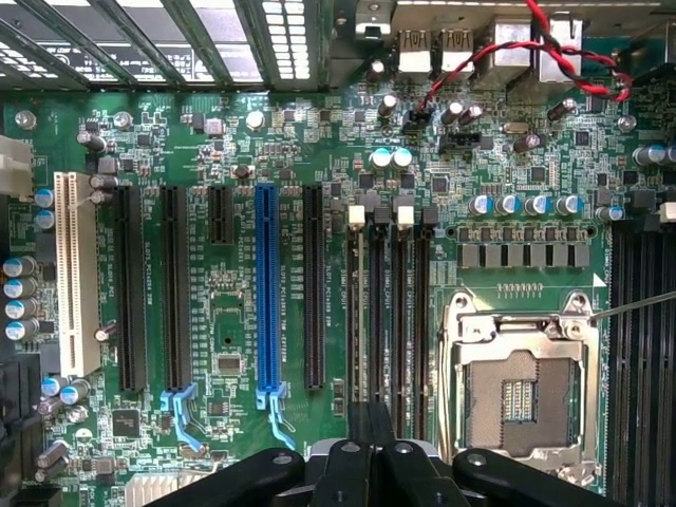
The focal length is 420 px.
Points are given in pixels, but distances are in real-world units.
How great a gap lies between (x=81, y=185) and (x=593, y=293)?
23.4 centimetres

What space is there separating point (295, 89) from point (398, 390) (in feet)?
0.475

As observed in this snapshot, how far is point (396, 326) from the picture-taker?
7.49 inches

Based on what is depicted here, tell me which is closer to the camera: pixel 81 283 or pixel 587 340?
pixel 81 283

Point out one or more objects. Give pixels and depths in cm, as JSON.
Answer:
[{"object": "open silver processor socket", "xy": [518, 396], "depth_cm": 19.4}]

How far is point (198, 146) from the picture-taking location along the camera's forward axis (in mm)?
186

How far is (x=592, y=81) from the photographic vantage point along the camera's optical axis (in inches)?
7.47

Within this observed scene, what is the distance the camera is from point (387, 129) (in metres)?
0.189

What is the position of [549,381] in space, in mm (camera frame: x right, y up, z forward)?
(100, -58, 194)

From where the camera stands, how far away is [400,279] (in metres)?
0.189

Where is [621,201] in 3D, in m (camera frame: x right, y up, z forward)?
(0.134, 0.027, 0.194)

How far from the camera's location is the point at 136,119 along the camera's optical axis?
0.184m

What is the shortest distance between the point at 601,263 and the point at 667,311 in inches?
1.51

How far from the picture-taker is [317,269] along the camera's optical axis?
0.613 feet

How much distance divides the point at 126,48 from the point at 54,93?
0.123ft

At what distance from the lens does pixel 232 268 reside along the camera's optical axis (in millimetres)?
189
